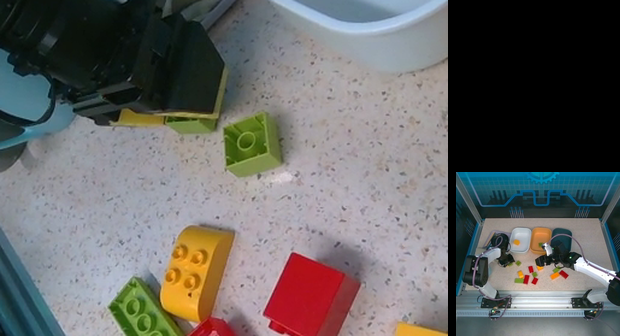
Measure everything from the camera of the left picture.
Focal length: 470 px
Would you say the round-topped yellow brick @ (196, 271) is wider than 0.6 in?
Yes
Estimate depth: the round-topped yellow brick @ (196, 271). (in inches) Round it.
Looks like 12 in.
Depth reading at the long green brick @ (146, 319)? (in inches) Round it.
Roughly 13 in from the viewpoint.
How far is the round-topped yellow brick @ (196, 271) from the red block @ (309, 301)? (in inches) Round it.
I'd say 3 in.
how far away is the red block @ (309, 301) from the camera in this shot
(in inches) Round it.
Roughly 10 in.
